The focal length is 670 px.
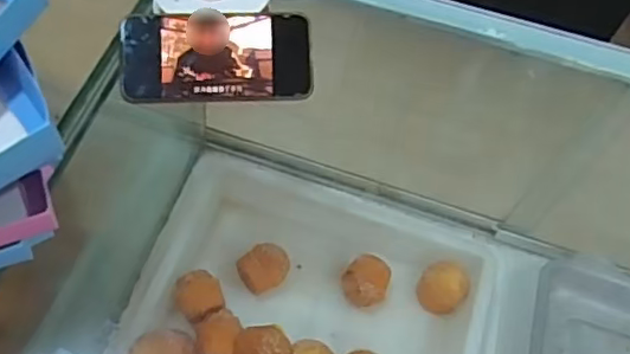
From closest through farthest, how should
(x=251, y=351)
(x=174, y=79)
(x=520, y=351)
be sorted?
(x=174, y=79) → (x=251, y=351) → (x=520, y=351)

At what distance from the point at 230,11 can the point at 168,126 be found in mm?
298

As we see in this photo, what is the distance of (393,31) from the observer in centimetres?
178.9

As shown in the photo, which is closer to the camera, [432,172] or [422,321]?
[422,321]

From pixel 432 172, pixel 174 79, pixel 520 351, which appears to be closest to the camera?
pixel 174 79

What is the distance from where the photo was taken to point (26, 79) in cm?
38.9

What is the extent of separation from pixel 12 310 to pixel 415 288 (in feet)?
1.58

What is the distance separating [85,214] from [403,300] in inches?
15.81

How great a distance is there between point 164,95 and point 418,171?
1.21 meters

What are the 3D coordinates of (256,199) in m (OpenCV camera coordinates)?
(-0.082, 0.031, 0.903)

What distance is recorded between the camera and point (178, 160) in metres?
0.90

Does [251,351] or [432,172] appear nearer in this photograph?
[251,351]

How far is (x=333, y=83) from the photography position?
1.81 metres

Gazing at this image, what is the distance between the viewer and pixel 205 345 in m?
0.74

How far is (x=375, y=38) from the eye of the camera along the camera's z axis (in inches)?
71.02

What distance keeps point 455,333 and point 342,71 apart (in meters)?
1.09

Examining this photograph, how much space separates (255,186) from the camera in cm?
90.3

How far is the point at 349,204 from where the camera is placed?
0.92m

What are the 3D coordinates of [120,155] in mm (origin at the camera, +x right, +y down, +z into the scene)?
(-232, -25, 775)

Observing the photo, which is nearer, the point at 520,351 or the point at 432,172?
the point at 520,351

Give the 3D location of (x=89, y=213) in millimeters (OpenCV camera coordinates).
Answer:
(-268, 43, 766)

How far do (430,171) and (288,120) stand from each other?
0.39 meters

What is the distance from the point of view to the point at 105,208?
77.5cm
